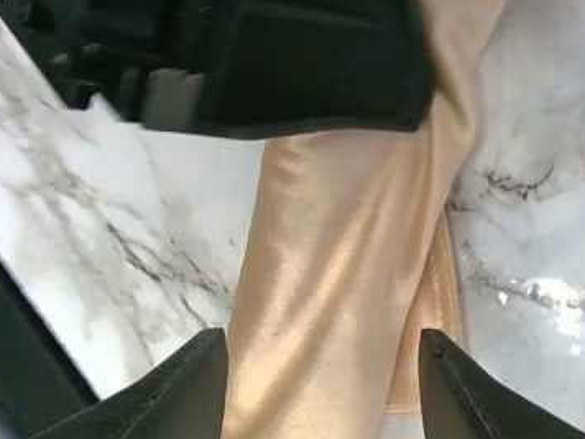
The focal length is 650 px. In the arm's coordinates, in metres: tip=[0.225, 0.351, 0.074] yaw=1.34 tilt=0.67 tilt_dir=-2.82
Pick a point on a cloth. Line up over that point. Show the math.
Cloth: at (349, 268)
Where the gripper would land: (377, 291)
Offset right in the picture ≈ -0.008 m
Offset up in the picture ≈ 0.006 m
Picture right, in the arm's axes = (cos(yaw), sin(yaw)) = (cos(1.34), sin(1.34)) = (0.229, 0.973)
Picture up, in the arm's axes = (-sin(yaw), cos(yaw)) = (-0.973, 0.229)
Move = offset right × picture right + offset up × picture up = -0.008 × (0.229, 0.973) + 0.006 × (-0.973, 0.229) = (-0.008, -0.006) m
New position = tip + move = (0.225, 0.351) + (-0.008, -0.006) = (0.217, 0.345) m
Distance to move = √((-0.008)² + (-0.006)²) = 0.010 m
Lined up to begin with (within 0.02 m)? 0.010 < 0.02, so yes
